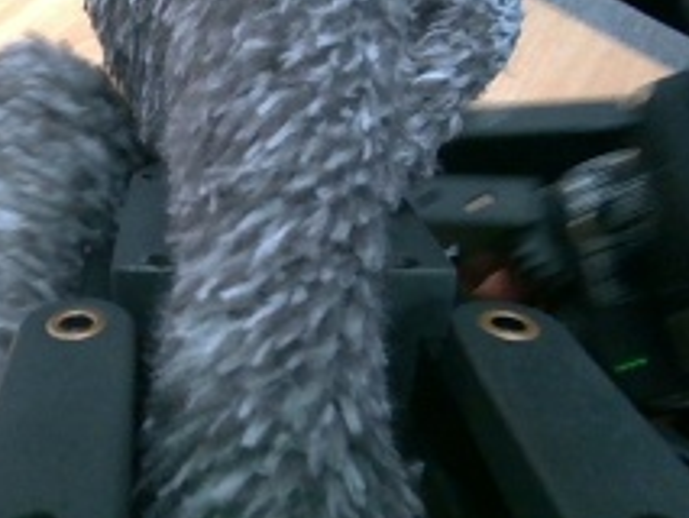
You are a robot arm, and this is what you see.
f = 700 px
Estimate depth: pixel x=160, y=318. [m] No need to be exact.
About 0.08 m from the camera.

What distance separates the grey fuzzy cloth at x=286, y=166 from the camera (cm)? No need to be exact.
Close to 8 cm.

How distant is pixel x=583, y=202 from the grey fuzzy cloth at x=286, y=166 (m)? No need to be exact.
My estimate is 0.08 m.

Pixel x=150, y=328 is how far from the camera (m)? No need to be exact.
Somewhere near 0.08 m.

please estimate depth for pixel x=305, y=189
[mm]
The camera is 75 mm from pixel x=305, y=189.

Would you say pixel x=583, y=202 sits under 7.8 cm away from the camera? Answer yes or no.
No.

